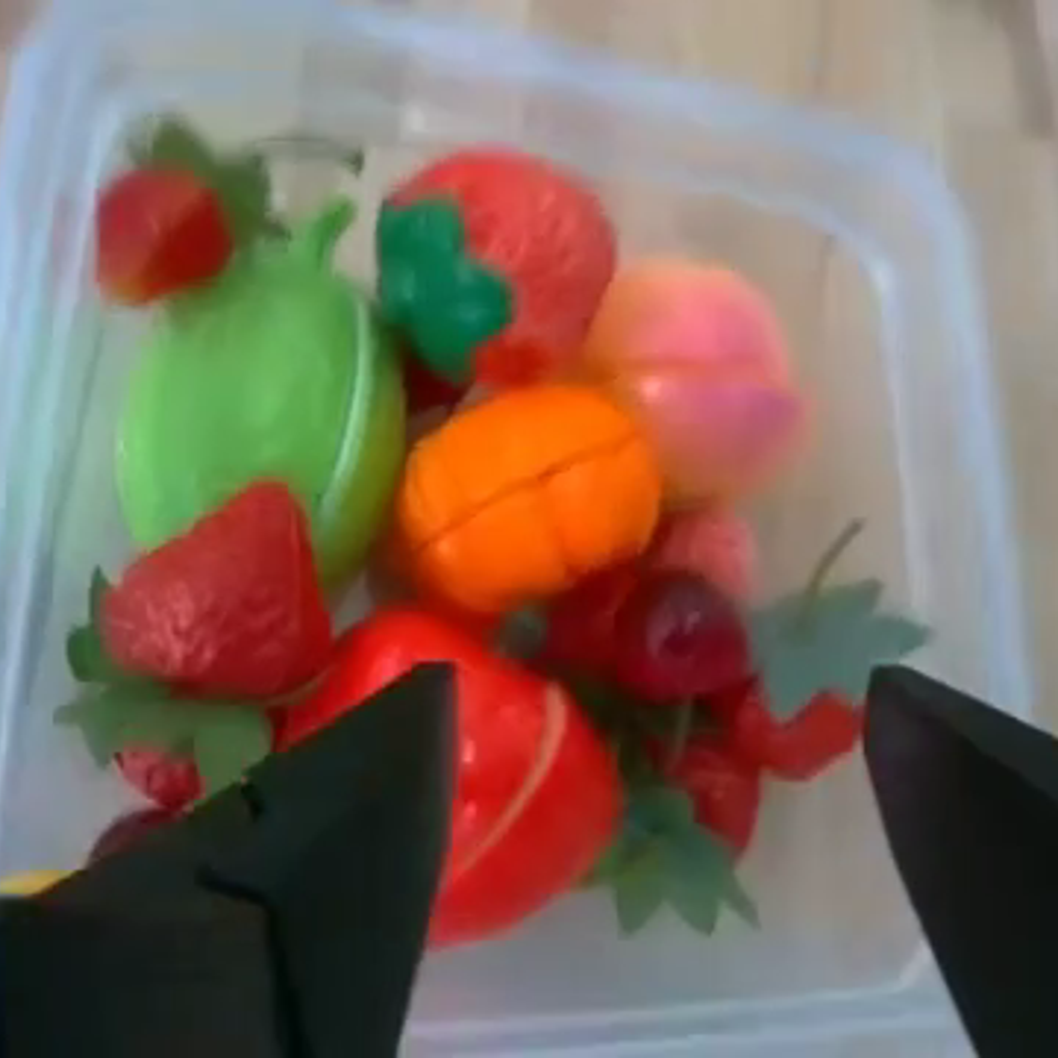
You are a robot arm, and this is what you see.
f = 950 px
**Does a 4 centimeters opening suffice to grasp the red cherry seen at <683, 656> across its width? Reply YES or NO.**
YES

